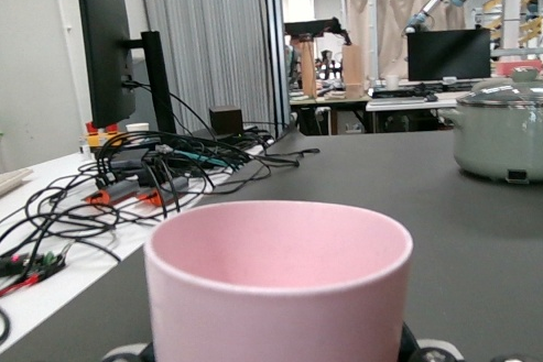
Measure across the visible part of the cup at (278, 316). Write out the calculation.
True span ≈ 5.7 cm
Edges: (151, 316), (402, 316)
Span in pixels = 402 - 151 = 251 px
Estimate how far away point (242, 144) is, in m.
1.201
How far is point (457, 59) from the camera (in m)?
2.760
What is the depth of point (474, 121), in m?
0.750
